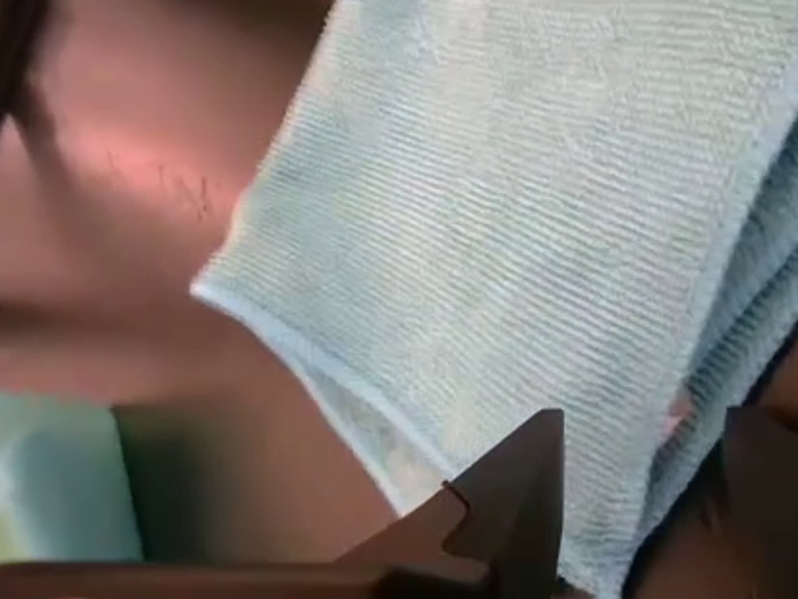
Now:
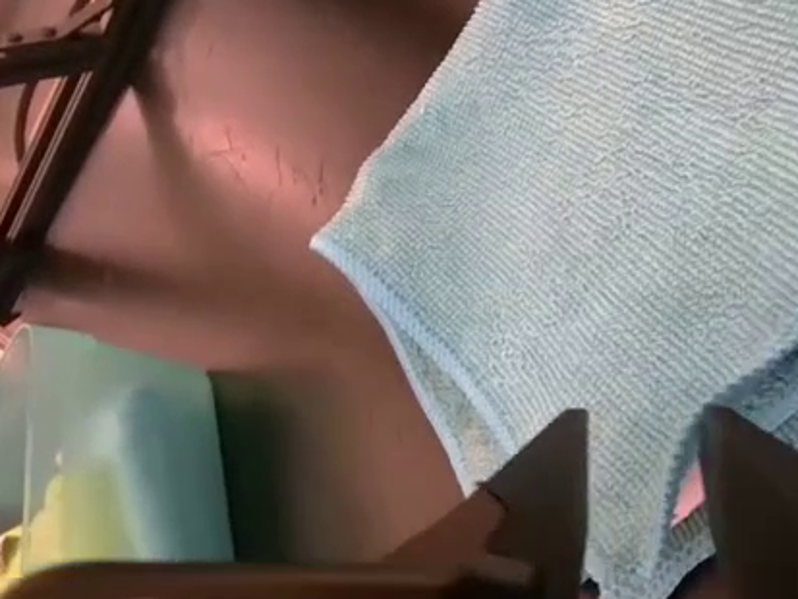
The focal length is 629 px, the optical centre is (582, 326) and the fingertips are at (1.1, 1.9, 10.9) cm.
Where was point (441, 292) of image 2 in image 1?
[340, 314]
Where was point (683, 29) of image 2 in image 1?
out of view
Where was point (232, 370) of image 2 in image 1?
[137, 403]
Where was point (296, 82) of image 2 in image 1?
[174, 97]
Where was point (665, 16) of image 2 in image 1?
out of view
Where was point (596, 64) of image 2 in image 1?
[456, 51]
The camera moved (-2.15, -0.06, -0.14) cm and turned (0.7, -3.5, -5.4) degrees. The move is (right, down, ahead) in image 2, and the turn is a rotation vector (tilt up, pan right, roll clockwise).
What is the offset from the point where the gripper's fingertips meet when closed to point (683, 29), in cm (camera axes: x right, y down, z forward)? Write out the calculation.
Match in image 1: out of view, so can't triangulate
Estimated depth: about 14.2 cm
Right of the camera = (x - centre x) * depth / focal length = (683 - 582) * 14.2 / 629 = 2.3 cm
Down from the camera = (y - centre y) * depth / focal length = (29 - 326) * 14.2 / 629 = -6.7 cm
Offset = (right, down, depth) - fingertips = (2.3, -6.7, 14.2) - (1.1, 1.9, 10.9) = (1.2, -8.6, 3.3) cm
Between the fingers? no
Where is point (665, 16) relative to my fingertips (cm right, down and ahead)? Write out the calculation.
Match in image 1: out of view, so can't triangulate
Estimated depth: about 14.6 cm
Right of the camera = (x - centre x) * depth / focal length = (665 - 582) * 14.6 / 629 = 1.9 cm
Down from the camera = (y - centre y) * depth / focal length = (16 - 326) * 14.6 / 629 = -7.2 cm
Offset = (right, down, depth) - fingertips = (1.9, -7.2, 14.6) - (1.1, 1.9, 10.9) = (0.8, -9.1, 3.7) cm
Between the fingers? no
